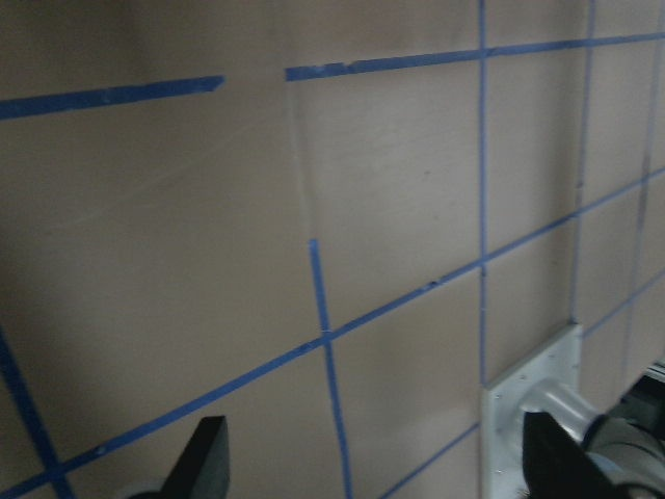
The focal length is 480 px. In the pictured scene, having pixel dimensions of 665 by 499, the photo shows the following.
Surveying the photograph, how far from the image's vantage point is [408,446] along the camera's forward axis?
601 millimetres

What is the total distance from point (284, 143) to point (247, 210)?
2.39 inches

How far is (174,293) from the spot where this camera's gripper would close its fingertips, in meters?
0.239

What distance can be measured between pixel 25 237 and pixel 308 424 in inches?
12.11

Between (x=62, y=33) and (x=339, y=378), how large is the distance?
37.2cm

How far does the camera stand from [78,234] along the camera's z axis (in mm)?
308

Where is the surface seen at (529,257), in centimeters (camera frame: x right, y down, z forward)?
(26.8, 0.8, 66.7)

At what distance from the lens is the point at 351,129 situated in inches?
16.63

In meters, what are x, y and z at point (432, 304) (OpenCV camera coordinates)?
(0.113, 0.061, 0.559)

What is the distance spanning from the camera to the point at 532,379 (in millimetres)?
736

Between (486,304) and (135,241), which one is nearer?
(135,241)

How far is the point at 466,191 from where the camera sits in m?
0.544

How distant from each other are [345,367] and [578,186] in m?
0.458

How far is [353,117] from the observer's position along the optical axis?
1.381 feet

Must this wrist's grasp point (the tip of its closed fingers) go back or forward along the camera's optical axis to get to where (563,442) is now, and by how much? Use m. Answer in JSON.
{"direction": "back", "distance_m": 0.036}

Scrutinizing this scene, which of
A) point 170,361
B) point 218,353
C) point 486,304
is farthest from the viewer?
point 486,304

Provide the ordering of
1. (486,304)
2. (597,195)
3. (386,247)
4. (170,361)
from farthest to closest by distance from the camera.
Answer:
(597,195), (486,304), (386,247), (170,361)

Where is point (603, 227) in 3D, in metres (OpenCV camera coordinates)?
(0.440, -0.040, 0.792)

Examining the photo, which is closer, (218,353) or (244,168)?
(244,168)

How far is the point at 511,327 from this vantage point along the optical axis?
683mm

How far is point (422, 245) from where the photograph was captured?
52.1 cm

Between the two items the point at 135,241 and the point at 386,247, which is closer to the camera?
the point at 135,241

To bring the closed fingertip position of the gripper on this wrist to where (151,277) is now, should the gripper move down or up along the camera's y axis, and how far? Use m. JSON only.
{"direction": "up", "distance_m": 0.039}

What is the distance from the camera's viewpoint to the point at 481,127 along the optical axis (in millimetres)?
533

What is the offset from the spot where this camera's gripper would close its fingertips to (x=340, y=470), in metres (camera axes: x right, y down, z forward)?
(-0.007, 0.184, 0.371)

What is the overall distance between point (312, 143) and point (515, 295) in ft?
1.345

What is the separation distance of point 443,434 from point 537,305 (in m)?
0.238
